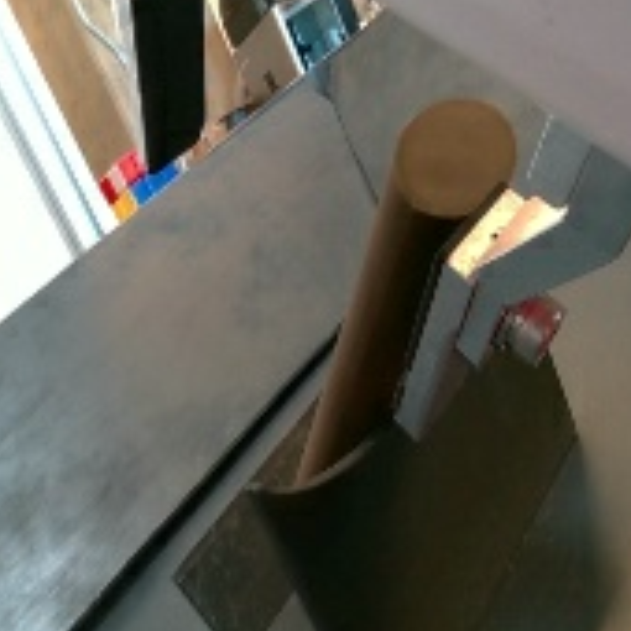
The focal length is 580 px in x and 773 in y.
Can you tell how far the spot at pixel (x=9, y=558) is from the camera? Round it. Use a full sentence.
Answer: The spot at pixel (x=9, y=558) is at a depth of 33 centimetres.
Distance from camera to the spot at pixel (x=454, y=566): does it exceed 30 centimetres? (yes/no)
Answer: no
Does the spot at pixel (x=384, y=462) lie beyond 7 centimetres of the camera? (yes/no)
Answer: yes
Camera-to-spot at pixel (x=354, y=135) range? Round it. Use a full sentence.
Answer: The scene depth at the spot at pixel (x=354, y=135) is 59 centimetres.
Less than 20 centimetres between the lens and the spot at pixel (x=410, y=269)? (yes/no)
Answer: yes
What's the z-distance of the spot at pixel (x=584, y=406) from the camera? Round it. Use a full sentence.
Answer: By my estimate, the spot at pixel (x=584, y=406) is 23 centimetres from the camera.
